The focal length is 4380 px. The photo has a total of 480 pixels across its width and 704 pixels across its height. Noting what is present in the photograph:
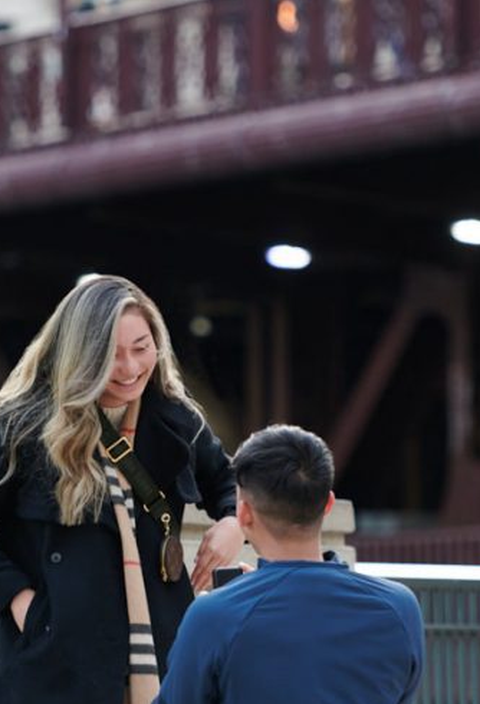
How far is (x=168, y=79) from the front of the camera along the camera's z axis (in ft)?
137

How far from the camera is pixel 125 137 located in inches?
1651

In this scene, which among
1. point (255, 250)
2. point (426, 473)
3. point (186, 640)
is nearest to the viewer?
point (186, 640)

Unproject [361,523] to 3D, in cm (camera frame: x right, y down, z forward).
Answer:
(135, 191, 4857)

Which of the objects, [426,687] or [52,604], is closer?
[52,604]

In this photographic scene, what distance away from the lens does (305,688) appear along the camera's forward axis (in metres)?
10.2

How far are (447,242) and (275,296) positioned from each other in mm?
4986

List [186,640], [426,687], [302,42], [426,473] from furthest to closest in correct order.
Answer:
[426,473], [302,42], [426,687], [186,640]

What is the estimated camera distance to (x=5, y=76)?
4532cm

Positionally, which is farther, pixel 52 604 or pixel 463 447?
pixel 463 447

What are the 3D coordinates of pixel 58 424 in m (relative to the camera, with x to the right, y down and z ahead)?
(-0.46, 0.18, 10.97)

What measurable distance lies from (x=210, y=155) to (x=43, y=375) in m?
29.1

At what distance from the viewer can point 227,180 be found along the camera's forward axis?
41095 millimetres

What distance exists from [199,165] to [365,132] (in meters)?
3.40

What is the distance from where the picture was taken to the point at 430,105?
3649 centimetres

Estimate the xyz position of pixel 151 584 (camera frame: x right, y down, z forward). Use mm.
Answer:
(-226, 594, 11191)

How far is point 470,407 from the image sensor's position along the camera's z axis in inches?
1754

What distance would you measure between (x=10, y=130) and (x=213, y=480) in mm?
33575

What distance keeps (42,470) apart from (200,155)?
96.7ft

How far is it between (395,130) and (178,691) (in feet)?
89.2

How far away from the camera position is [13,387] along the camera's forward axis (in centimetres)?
1125

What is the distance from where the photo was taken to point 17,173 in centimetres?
4393

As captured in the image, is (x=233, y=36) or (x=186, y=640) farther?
(x=233, y=36)
